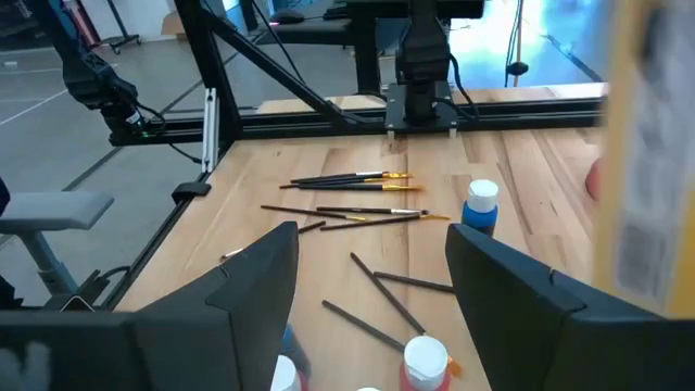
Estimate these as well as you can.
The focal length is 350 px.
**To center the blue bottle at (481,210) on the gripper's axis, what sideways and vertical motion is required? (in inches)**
The alignment correction needed for the blue bottle at (481,210) in the end effector's frame is 4.8 in right and 3.0 in down.

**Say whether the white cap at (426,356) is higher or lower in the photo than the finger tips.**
In the photo, the white cap at (426,356) appears lower than the finger tips.

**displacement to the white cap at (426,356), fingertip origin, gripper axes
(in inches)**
1.6 in right, 4.5 in down and 2.9 in forward in the gripper frame.

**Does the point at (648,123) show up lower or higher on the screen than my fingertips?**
The point at (648,123) is higher in the photo.

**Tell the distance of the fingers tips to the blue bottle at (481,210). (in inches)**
The fingertips are 10.4 in from the blue bottle at (481,210).

